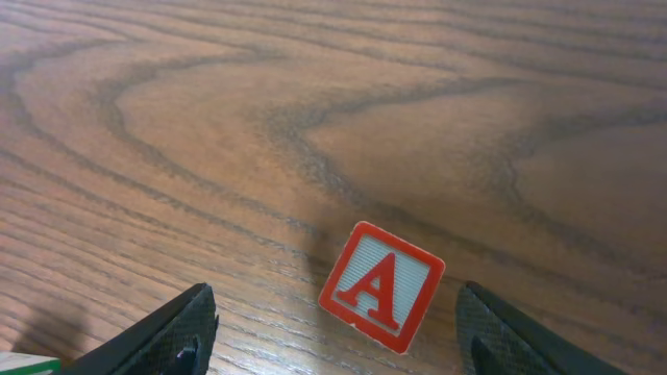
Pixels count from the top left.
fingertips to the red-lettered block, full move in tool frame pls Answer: Right: 0.015 m, up: 0.006 m, forward: 0.005 m
